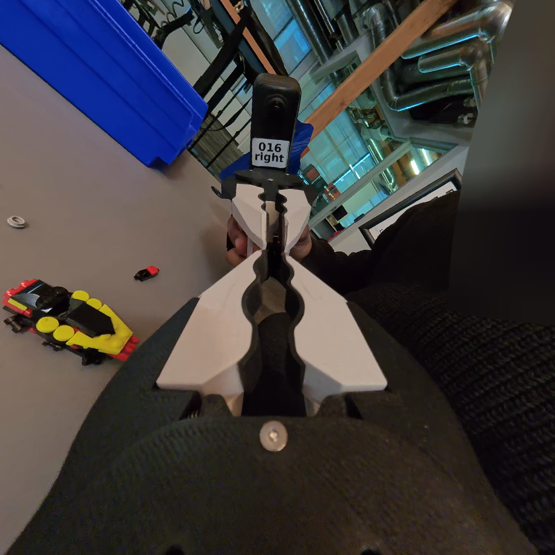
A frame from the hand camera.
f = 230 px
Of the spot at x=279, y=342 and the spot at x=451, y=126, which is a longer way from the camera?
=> Looks like the spot at x=451, y=126.
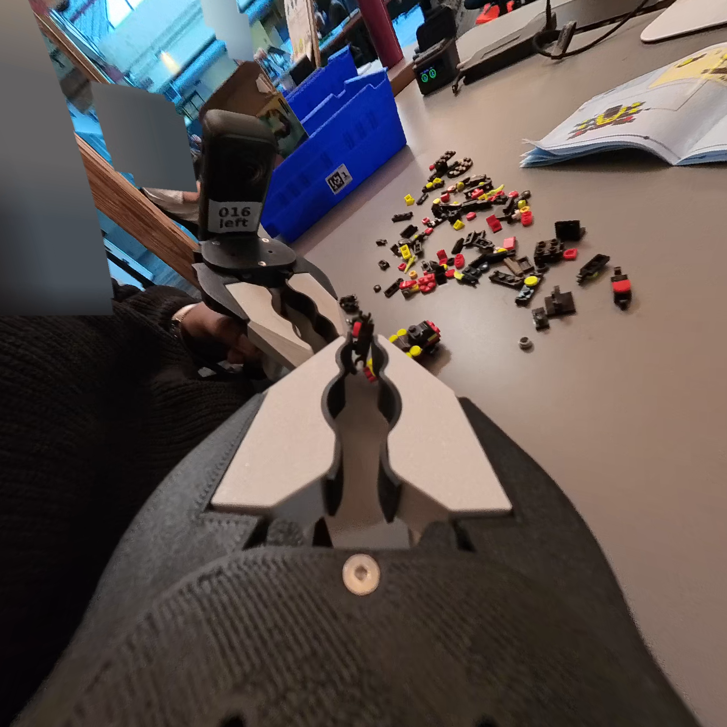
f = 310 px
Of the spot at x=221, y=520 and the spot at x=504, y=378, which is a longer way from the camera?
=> Looks like the spot at x=504, y=378.
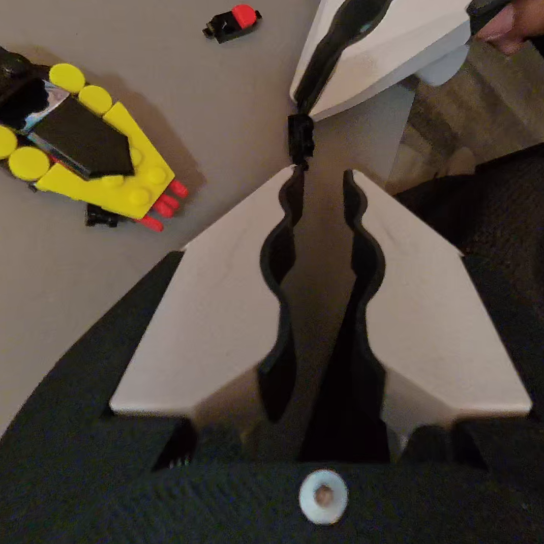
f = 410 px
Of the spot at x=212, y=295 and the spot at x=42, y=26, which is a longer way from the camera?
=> Looks like the spot at x=42, y=26.
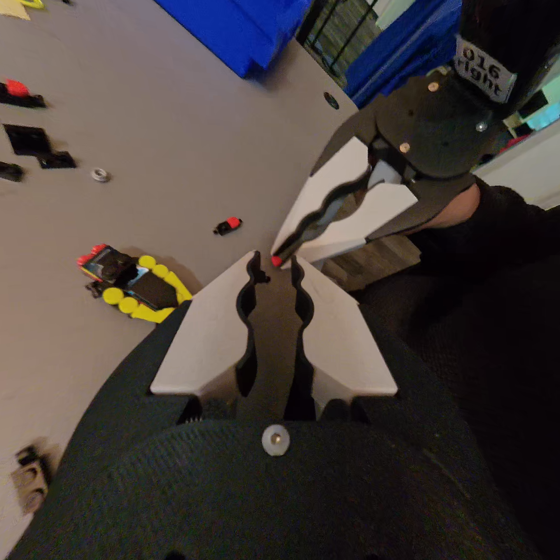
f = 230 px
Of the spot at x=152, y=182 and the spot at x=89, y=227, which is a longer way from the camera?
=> Looks like the spot at x=152, y=182.
